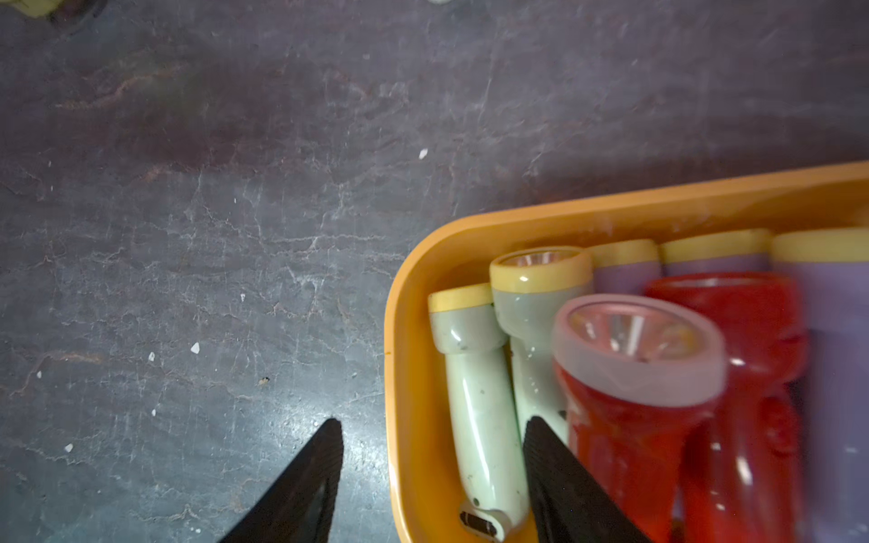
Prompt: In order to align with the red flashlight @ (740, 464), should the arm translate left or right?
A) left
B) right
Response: B

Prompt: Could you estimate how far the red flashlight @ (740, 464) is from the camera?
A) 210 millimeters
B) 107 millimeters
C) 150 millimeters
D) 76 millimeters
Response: B

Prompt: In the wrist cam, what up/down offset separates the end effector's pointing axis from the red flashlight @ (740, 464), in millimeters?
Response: Down by 18 millimeters

